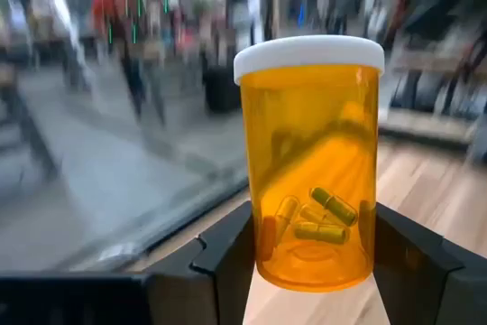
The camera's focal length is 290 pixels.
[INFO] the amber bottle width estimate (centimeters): 4
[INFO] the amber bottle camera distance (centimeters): 9
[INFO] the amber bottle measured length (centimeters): 7
